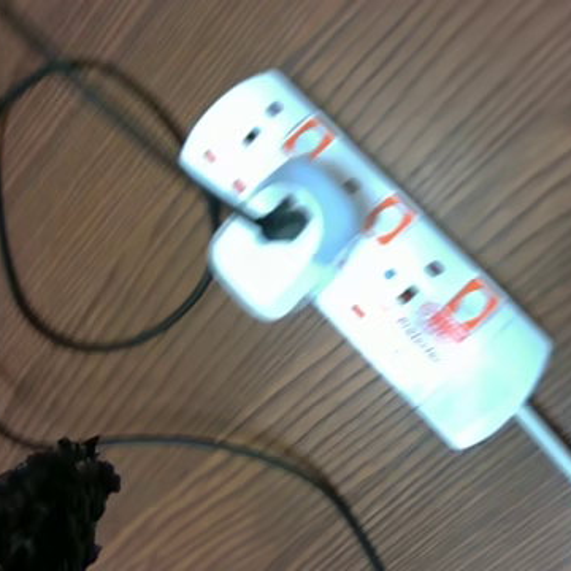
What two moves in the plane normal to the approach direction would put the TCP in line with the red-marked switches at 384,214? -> right: 0.012 meters and up: 0.000 meters
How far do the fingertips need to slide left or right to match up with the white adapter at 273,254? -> left: 0.036 meters
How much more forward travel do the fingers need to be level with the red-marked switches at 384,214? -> 0.160 meters
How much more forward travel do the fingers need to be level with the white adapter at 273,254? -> 0.132 meters
